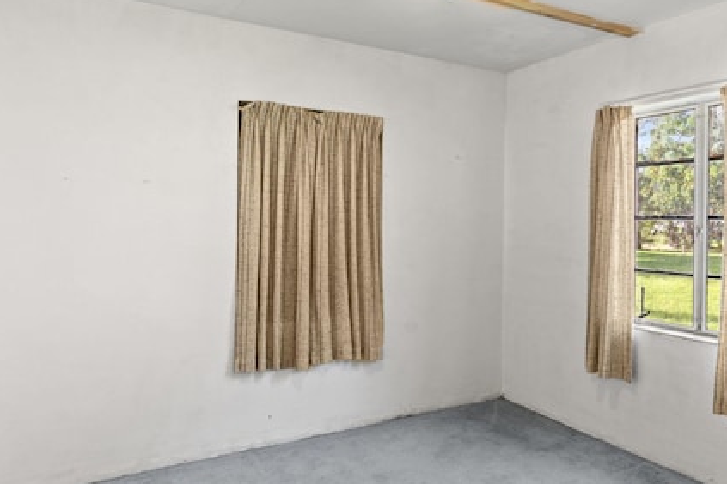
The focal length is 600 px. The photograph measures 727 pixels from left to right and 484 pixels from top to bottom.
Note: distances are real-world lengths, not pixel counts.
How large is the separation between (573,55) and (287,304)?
8.28 feet

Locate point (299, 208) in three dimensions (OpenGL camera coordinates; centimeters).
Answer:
(-39, 21, -382)

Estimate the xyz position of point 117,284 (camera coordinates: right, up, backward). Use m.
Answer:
(-1.31, -0.22, -3.42)

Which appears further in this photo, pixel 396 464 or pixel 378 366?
pixel 378 366

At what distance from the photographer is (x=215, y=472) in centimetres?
345

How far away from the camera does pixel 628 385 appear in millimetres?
3567

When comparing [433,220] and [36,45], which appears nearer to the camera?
[36,45]

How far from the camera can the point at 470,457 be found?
140 inches

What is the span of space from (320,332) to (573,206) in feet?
6.18

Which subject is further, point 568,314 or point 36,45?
point 568,314

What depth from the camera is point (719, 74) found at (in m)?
2.98

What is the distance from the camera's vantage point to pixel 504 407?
4444 mm

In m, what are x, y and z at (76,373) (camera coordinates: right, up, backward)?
(-1.47, -0.68, -3.33)

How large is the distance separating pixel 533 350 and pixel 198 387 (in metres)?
2.31

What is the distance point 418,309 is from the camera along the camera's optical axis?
4.35 m

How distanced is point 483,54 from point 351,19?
42.5 inches

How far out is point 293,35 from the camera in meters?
3.81

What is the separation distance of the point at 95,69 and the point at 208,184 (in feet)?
2.71

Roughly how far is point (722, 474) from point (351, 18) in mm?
3234

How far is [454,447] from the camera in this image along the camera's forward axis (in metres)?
3.71

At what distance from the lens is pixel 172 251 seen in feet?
11.6
